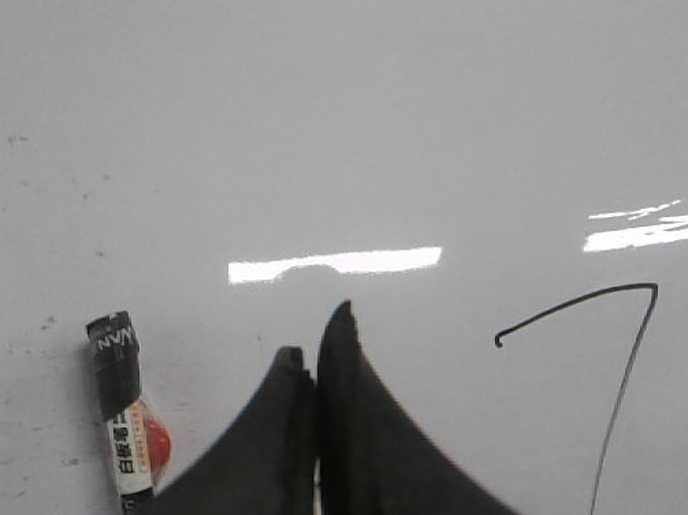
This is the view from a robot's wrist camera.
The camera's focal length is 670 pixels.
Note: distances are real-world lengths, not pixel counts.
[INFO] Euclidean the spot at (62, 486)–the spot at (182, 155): 0.170 meters
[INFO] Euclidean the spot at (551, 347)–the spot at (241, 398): 0.174 meters
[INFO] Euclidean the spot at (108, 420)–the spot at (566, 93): 0.306 meters
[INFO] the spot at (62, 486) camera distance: 0.318 meters
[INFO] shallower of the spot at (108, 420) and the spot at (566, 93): the spot at (108, 420)
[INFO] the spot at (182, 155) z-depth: 0.341 meters
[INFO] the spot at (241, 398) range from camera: 0.341 meters
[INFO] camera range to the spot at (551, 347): 0.382 meters
